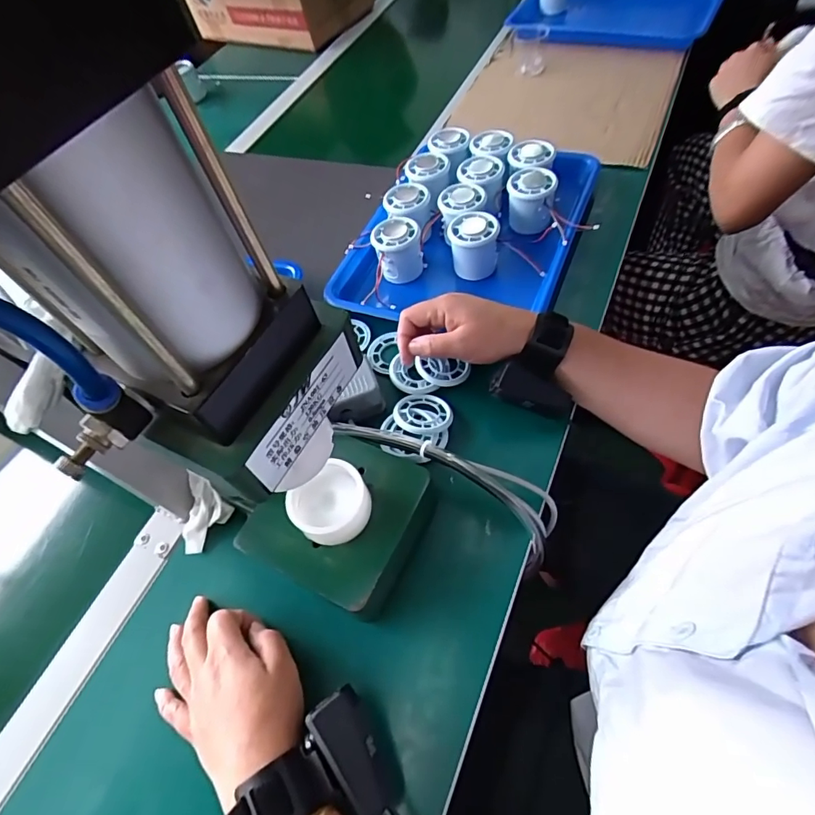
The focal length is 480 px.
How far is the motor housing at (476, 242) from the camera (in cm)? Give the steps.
Edges: (472, 212), (472, 281)
Real size: about 8.0 cm
Size in pixels = 281 - 212 = 69 px
Depth = focal length * real size / size in pixels = 480 * 8.0 / 69 = 55.7 cm
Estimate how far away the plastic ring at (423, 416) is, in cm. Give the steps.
Edges: (392, 414), (453, 414)
Real size: about 5.8 cm
Size in pixels = 453 - 392 = 61 px
Depth = focal length * real size / size in pixels = 480 * 5.8 / 61 = 45.6 cm
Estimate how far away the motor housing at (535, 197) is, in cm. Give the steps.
Edges: (532, 167), (532, 235)
Real size: about 8.2 cm
Size in pixels = 235 - 167 = 68 px
Depth = focal length * real size / size in pixels = 480 * 8.2 / 68 = 57.9 cm
